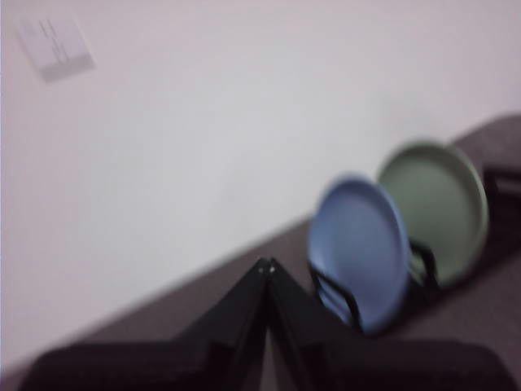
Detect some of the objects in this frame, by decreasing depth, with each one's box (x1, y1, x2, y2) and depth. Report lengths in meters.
black dish rack: [309, 165, 521, 336], 0.595 m
green plate: [378, 143, 488, 287], 0.494 m
blue plate: [309, 177, 411, 334], 0.483 m

